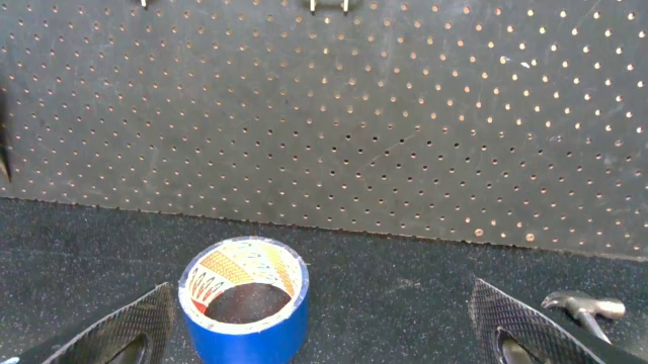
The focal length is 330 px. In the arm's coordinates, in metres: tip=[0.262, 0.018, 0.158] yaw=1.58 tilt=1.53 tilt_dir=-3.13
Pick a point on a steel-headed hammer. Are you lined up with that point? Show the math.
Steel-headed hammer: at (579, 301)
Where the gripper would land if it went straight down: below the image
Gap right in the image ≈ 0.211 m
Gap up in the image ≈ 0.114 m
Image right, in the arm's axes = (cos(yaw), sin(yaw)) = (cos(1.58), sin(1.58)) = (-0.009, 1.000)
Image up, in the arm's axes = (-sin(yaw), cos(yaw)) = (-1.000, -0.009)
Move = gap right × image right + gap up × image up = 0.211 × (-0.009, 1.000) + 0.114 × (-1.000, -0.009) = (-0.116, 0.210) m
Target = tip + move = (0.262, 0.018) + (-0.116, 0.210) = (0.146, 0.228) m
Distance to move = √((-0.116)² + 0.210²) = 0.240 m
Lined up (within 0.02 m)? 0.240 ≥ 0.02, so no
